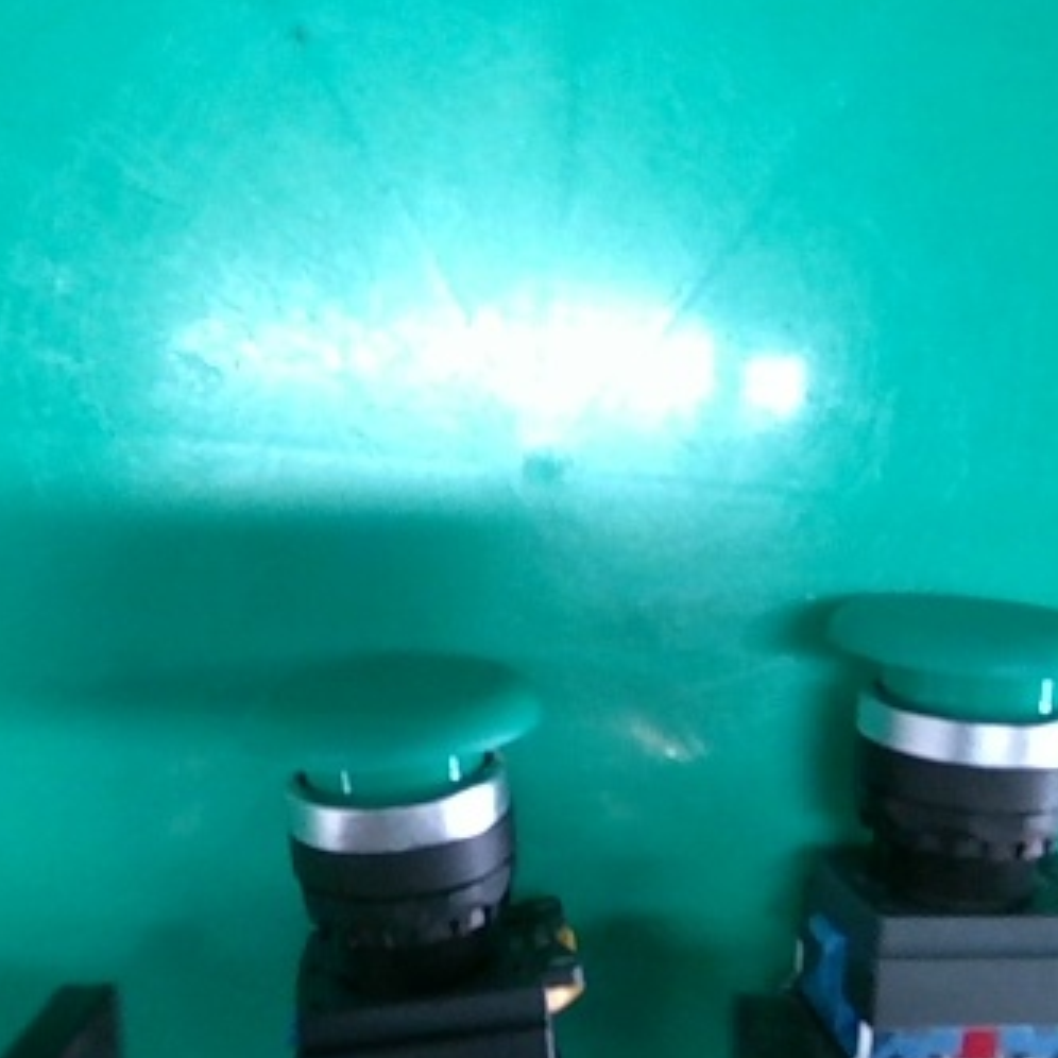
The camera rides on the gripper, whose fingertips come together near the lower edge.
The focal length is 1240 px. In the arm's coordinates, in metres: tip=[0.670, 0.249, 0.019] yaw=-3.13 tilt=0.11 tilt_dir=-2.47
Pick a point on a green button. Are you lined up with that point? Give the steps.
Green button: at (412, 906)
Where the gripper would land: (436, 1040)
Error right in the image: about -0.003 m
Error up in the image: about 0.019 m
Image right, in the arm's axes = (cos(yaw), sin(yaw)) = (cos(-3.13), sin(-3.13)) = (-1.000, -0.012)
Image up, in the arm's axes = (-sin(yaw), cos(yaw)) = (0.012, -1.000)
Move = error right * image right + error up * image up = -0.003 * (-1.000, -0.012) + 0.019 * (0.012, -1.000) = (0.003, -0.019) m
New position = tip + move = (0.670, 0.249) + (0.003, -0.019) = (0.673, 0.230) m
Distance to move = sqrt(0.003^2 + (-0.019)^2) = 0.019 m
Lined up (within 0.02 m)? 0.019 < 0.02, so yes
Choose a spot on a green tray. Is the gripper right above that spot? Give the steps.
Green tray: at (444, 208)
Where the gripper would land: (436, 1040)
Error right in the image: about 0.003 m
Error up in the image: about 0.113 m
Image right, in the arm's axes = (cos(yaw), sin(yaw)) = (cos(-3.13), sin(-3.13)) = (-1.000, -0.012)
Image up, in the arm's axes = (-sin(yaw), cos(yaw)) = (0.012, -1.000)
Move = error right * image right + error up * image up = 0.003 * (-1.000, -0.012) + 0.113 * (0.012, -1.000) = (-0.002, -0.113) m
New position = tip + move = (0.670, 0.249) + (-0.002, -0.113) = (0.668, 0.136) m
Distance to move = sqrt((-0.002)^2 + (-0.113)^2) = 0.113 m
Lined up (within 0.02 m)? 0.113 >= 0.02, so no
